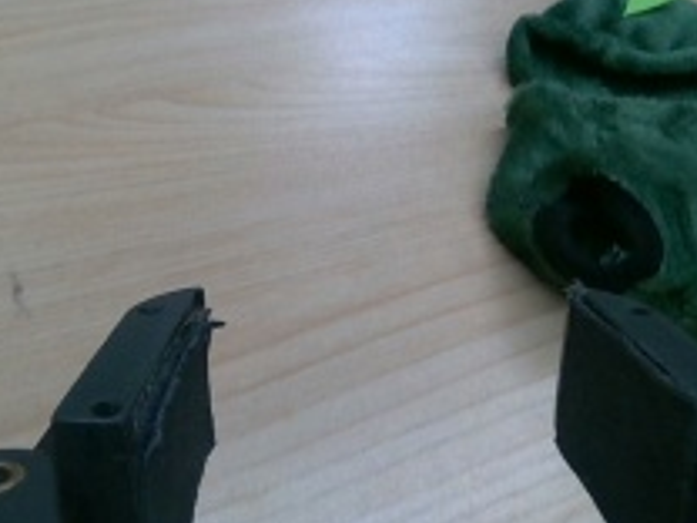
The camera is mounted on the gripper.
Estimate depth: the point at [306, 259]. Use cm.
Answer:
22
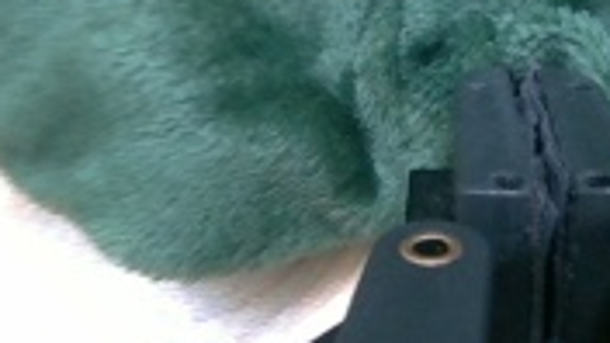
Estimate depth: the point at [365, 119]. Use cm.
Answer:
11
